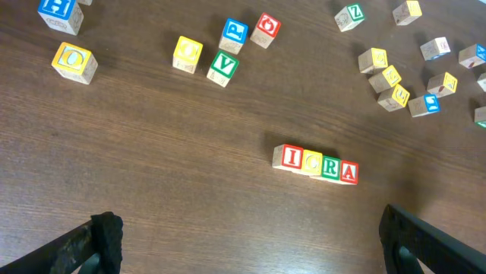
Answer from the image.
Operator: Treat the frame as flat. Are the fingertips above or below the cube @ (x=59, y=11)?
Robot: below
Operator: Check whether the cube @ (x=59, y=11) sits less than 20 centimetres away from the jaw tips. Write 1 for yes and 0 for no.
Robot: 0
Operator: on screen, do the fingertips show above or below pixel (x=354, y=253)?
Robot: above
